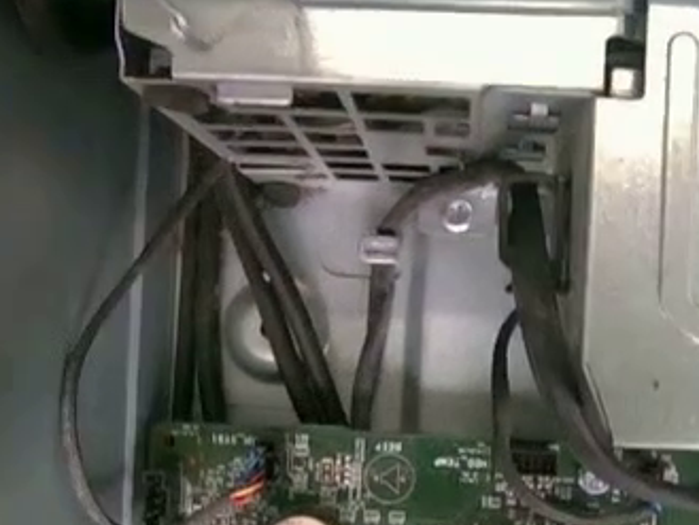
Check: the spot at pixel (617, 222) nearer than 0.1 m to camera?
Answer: no
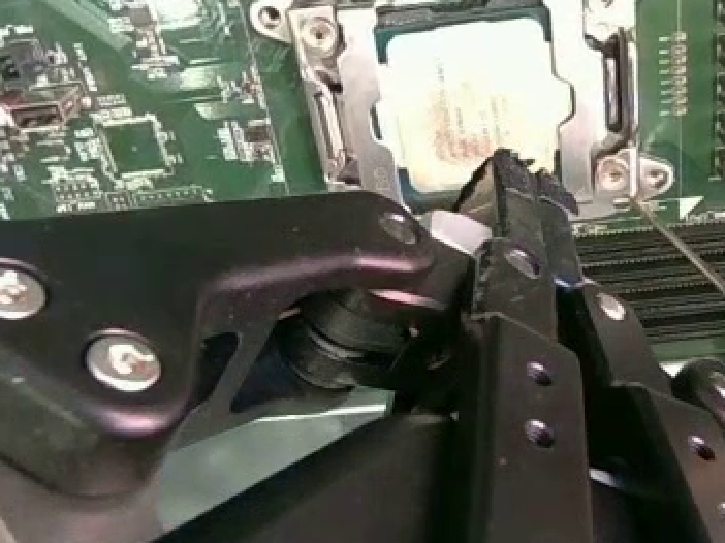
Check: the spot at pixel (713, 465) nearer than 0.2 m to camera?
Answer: yes
